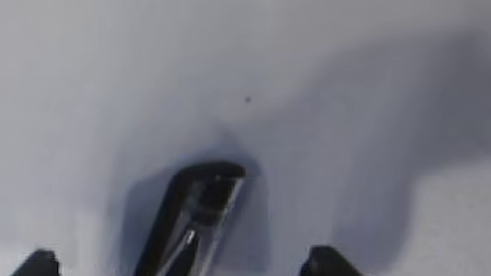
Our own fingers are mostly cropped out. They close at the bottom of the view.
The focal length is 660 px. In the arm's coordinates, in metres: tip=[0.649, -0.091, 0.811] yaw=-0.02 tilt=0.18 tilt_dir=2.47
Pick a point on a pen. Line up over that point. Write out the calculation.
Pen: pixel (200, 197)
Spot straight below the gripper: (180, 250)
Gap right in the image: about 0.004 m
Gap up in the image: about 0.011 m
Image right, in the arm's axes = (cos(yaw), sin(yaw)) = (cos(-0.02), sin(-0.02)) = (1.000, -0.020)
Image up, in the arm's axes = (-sin(yaw), cos(yaw)) = (0.020, 1.000)
Move = gap right * image right + gap up * image up = 0.004 * (1.000, -0.020) + 0.011 * (0.020, 1.000) = (0.004, 0.011) m
Goal = tip + move = (0.649, -0.091) + (0.004, 0.011) = (0.653, -0.080) m
Length of the move = sqrt(0.004^2 + 0.011^2) = 0.012 m
Lined up before the move (within 0.02 m)? 0.012 < 0.02, so yes
